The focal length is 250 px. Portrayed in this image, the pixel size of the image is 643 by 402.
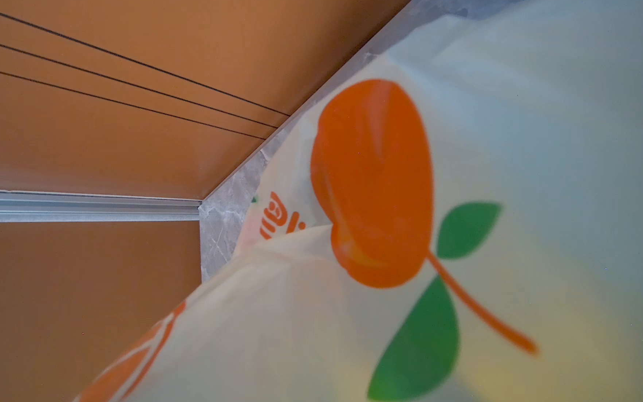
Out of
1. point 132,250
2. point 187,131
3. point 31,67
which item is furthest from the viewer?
point 132,250

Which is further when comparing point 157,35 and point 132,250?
point 132,250

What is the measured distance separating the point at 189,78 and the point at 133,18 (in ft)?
0.244

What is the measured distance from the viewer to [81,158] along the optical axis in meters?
0.360

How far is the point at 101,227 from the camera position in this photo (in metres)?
0.502

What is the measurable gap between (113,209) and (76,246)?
9.0 centimetres

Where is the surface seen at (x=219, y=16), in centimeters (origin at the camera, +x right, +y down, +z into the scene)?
(-9.3, -15.8, 21.2)

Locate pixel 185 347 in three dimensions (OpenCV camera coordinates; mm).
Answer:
(-101, 101, 180)

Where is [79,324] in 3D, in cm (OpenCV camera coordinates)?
(-45.8, 21.9, 44.5)

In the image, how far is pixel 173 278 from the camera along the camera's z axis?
56.8 cm

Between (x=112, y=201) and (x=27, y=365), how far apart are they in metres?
0.283

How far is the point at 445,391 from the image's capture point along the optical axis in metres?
0.066

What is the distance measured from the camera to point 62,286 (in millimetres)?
442

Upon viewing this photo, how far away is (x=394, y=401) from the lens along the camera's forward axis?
156 mm

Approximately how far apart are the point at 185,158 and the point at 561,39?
472mm

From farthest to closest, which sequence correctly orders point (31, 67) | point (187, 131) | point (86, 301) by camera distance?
point (86, 301), point (187, 131), point (31, 67)

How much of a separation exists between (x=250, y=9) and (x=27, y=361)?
24.66 inches

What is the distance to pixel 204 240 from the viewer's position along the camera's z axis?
550 mm

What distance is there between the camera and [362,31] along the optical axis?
25.8 cm

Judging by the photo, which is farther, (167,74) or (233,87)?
(233,87)

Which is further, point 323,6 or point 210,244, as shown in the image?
point 210,244

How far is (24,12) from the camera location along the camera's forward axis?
17.3 centimetres

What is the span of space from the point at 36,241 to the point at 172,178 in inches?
10.37
